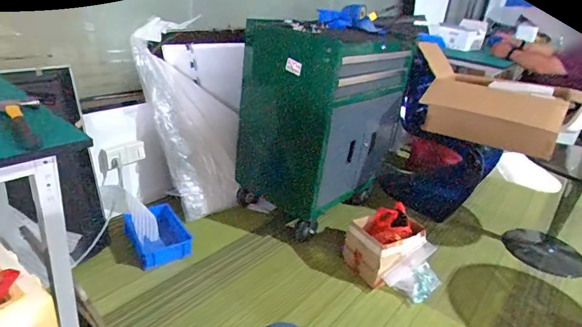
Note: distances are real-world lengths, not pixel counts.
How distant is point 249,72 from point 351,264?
921 millimetres

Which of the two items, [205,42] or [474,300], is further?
[205,42]

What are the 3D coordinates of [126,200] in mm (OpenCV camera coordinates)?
(-648, 144, 1534)

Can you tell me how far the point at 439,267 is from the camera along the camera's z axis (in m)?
1.54

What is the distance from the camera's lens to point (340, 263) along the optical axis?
1.60 metres

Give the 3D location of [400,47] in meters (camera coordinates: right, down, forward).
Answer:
(0.708, -0.751, 2.515)

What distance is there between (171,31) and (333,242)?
3.837 ft

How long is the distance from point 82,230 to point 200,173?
1.703 feet

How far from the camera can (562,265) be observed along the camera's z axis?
2.02 m

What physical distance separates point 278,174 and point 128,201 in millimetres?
628

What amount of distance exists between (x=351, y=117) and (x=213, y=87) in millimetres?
656

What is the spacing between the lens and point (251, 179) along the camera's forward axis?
5.994 ft

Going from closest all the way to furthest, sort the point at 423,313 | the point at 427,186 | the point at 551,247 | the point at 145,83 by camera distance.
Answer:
the point at 423,313 < the point at 145,83 < the point at 551,247 < the point at 427,186

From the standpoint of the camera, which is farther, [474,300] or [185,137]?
[185,137]

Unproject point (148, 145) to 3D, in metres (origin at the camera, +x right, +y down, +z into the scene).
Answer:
(-0.625, -0.077, 1.709)

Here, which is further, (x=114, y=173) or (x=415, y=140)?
(x=415, y=140)

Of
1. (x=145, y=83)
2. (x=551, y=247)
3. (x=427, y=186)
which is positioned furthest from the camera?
(x=427, y=186)

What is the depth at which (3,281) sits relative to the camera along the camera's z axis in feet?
1.88

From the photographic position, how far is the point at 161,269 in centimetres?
142.2

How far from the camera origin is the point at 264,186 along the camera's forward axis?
5.915ft

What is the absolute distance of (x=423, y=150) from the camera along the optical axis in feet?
7.48

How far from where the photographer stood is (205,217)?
1.75 m

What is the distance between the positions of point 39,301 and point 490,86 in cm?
196.6
